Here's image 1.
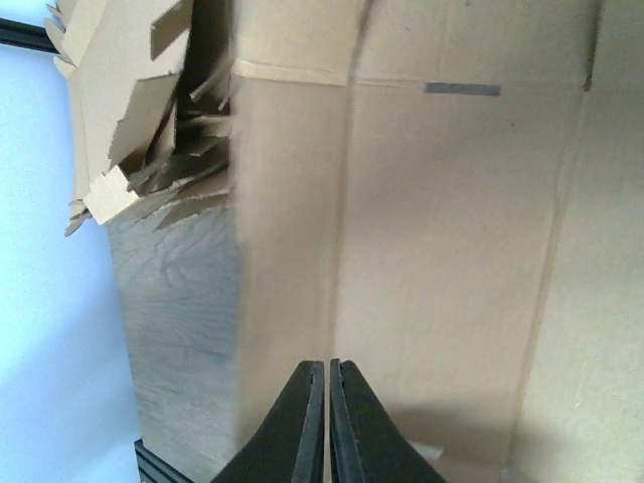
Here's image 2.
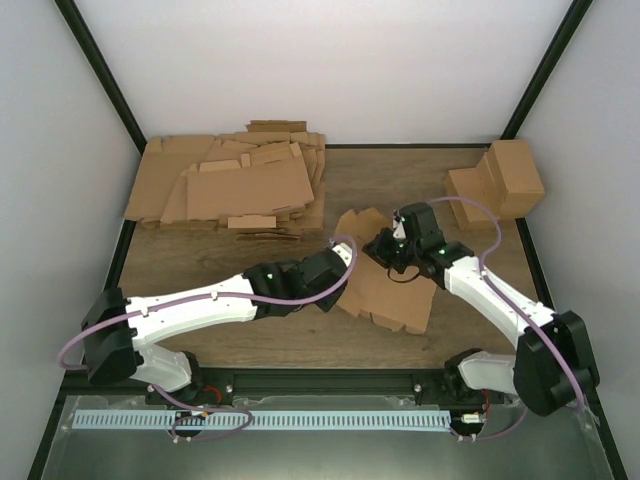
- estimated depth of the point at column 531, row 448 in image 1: 189 mm
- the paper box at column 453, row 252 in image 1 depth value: 207 mm
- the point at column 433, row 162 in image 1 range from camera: 210 mm
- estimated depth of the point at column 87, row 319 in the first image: 675 mm
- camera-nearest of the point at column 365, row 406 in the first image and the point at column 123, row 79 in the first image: the point at column 365, row 406 in the first image
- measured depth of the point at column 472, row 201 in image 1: 197 mm
